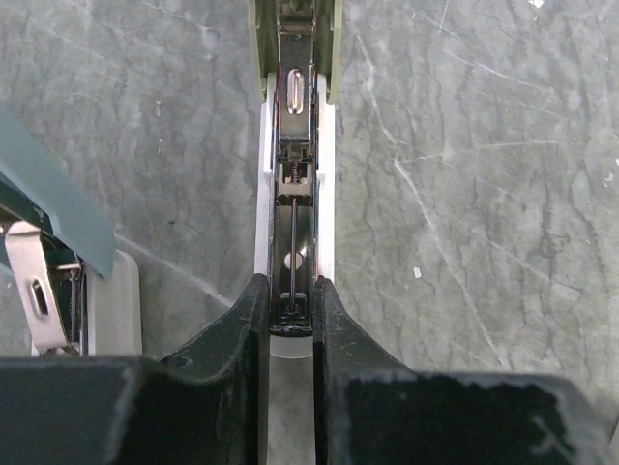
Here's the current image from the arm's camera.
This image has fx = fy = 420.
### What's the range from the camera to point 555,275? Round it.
I'd estimate 6 in.

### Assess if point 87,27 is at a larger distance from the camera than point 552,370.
yes

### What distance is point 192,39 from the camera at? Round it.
The camera is 7 in from point 192,39.

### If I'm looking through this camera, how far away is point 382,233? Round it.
I'd estimate 7 in.

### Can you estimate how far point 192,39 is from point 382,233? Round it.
approx 5 in

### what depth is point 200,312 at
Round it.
About 6 in.

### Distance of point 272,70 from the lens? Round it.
It's roughly 6 in from the lens.

